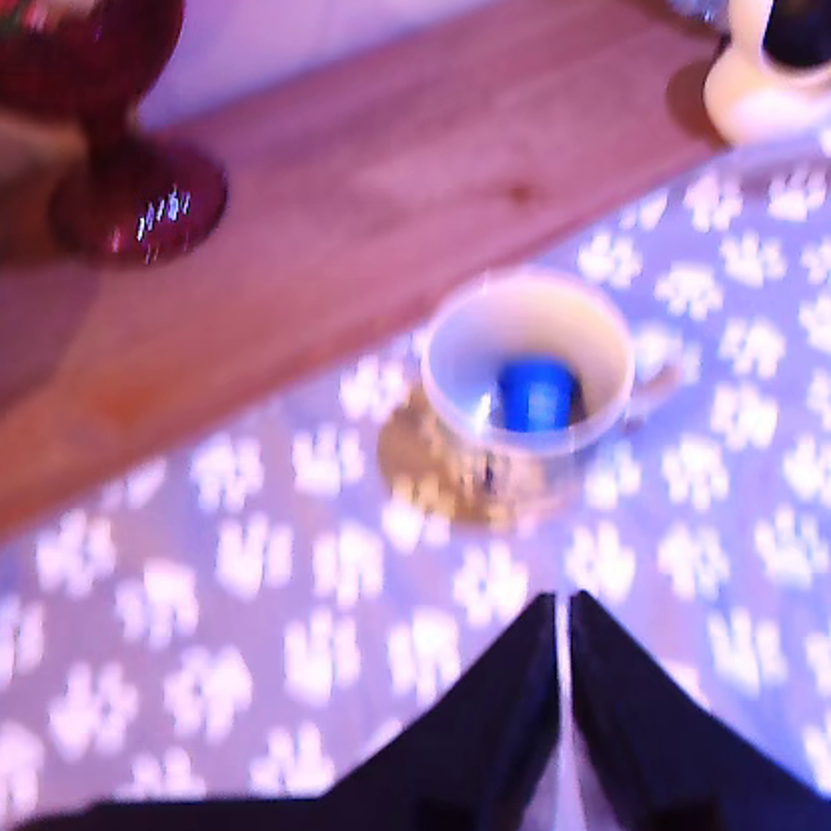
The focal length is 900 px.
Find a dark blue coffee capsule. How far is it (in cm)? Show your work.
Pixel: (535, 393)
Edge pixels: (498, 392), (576, 397)
Span in the image = √((576 − 498)² + (397 − 392)²) = 78 px
Physical span ≈ 3.2 cm
Depth = focal length × physical span / span in the image = 900 × 3.2 / 78 = 36.9 cm
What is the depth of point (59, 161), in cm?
47.2
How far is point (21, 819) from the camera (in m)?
0.314
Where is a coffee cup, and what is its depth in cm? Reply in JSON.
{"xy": [459, 363], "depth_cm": 35.9}
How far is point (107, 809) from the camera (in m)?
0.055
